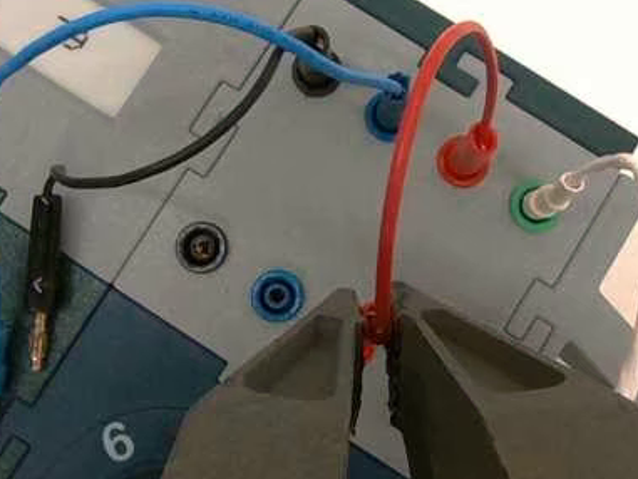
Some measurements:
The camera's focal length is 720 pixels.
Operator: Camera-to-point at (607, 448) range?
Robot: 76 mm
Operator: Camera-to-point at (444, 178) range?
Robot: 190 mm
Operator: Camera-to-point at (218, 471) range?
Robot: 74 mm
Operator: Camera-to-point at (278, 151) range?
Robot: 192 mm
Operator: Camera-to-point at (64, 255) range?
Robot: 192 mm
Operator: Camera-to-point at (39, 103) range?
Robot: 193 mm
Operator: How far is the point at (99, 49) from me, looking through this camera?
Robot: 194 mm
